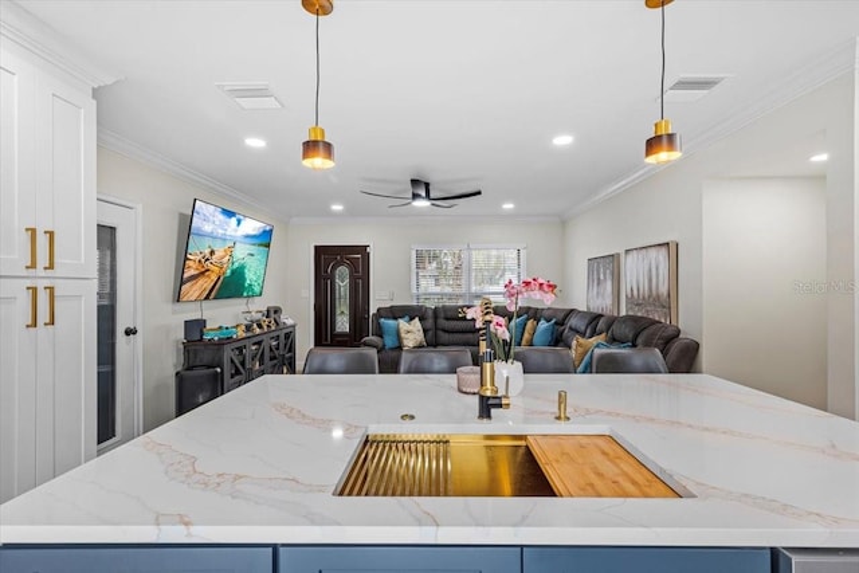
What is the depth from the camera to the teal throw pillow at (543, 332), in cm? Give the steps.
Opposite edges: (543, 319), (543, 346)
Actual size parallel to the image plane ≈ 34.5 cm
Size in pixels = 346 - 319 = 27 px
Focal length ≈ 450 px
Depth = focal length · actual size / size in pixels = 450 · 34.5 / 27 = 575.0 cm
